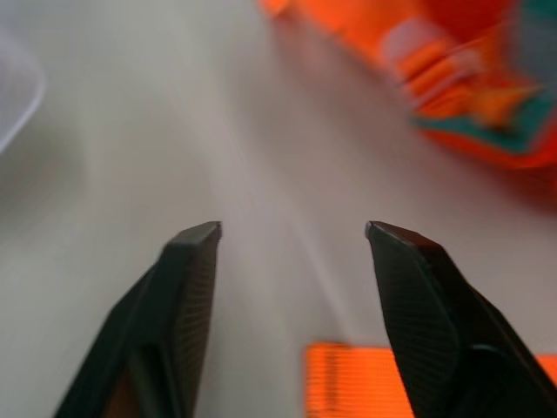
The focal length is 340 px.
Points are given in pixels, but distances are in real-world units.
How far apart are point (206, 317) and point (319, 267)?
2.78 inches

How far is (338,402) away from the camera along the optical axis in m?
0.111

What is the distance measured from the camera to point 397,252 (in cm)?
7.9

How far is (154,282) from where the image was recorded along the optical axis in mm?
65

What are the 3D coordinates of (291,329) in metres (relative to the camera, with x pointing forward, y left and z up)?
(0.127, -0.007, -0.045)

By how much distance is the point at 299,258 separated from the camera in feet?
0.469

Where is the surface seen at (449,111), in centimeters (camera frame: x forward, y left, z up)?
(16.1, -8.3, 4.6)

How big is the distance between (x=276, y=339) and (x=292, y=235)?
0.144 ft

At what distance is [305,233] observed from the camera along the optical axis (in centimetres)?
14.9

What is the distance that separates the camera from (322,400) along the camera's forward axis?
11.3 cm

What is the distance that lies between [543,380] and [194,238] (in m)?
0.071

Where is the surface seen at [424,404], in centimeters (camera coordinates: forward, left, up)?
(6.7, -3.0, -3.9)

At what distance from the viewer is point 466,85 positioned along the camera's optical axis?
0.507 feet

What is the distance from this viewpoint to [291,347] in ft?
0.406

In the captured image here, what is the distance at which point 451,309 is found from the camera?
60 millimetres
